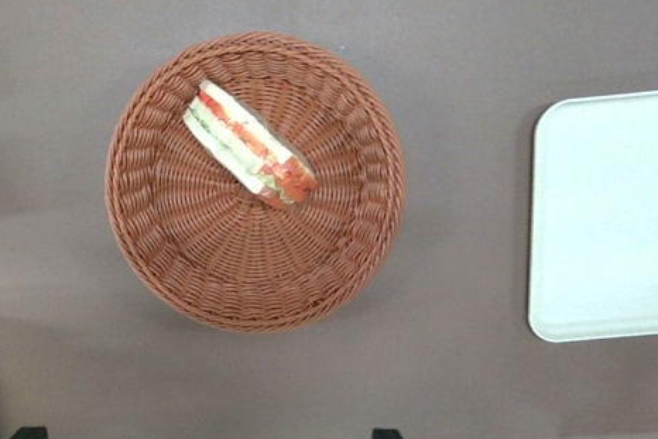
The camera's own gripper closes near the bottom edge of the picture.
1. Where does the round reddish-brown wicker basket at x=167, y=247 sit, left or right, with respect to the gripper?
left
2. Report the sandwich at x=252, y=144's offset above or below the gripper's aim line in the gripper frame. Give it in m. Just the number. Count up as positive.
0.100
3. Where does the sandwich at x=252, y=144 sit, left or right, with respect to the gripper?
right
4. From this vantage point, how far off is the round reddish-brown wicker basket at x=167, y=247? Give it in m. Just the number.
0.591
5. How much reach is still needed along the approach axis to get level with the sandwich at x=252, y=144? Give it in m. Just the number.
0.325
